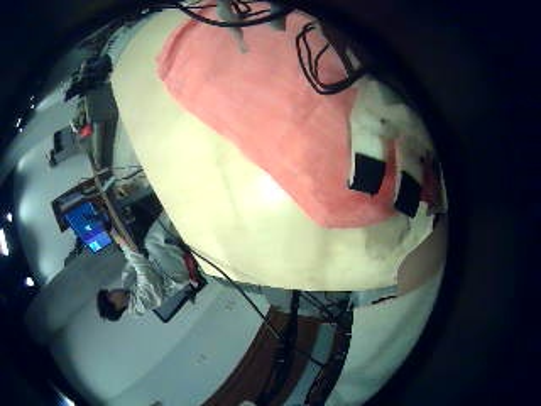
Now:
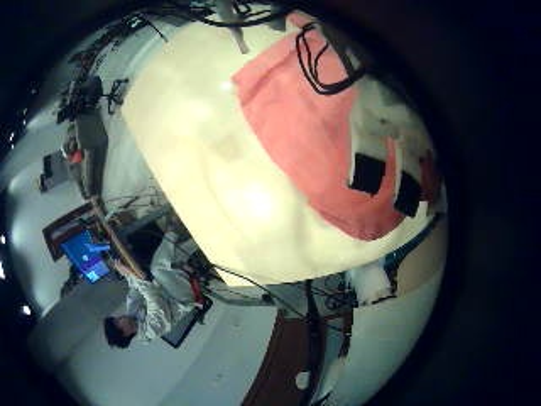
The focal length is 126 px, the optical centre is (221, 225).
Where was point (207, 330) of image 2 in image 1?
[199, 308]
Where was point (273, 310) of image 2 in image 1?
[265, 298]
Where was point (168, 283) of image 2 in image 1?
[161, 258]
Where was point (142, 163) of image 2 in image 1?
hidden
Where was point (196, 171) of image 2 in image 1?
[160, 129]
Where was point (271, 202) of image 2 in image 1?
[246, 166]
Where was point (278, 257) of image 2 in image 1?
[256, 253]
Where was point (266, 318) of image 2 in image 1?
[258, 304]
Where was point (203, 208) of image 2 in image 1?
[169, 176]
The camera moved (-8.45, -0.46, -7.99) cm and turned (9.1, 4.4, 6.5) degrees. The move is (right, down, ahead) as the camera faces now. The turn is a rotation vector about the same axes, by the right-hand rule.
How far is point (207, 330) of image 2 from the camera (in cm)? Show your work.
Same point in image 1: (199, 308)
Lens distortion: too large to triangulate
Estimated depth ≈ 155.9 cm
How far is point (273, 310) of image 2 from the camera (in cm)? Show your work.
Same point in image 1: (265, 298)
Lens distortion: too large to triangulate
Estimated depth ≈ 141.3 cm
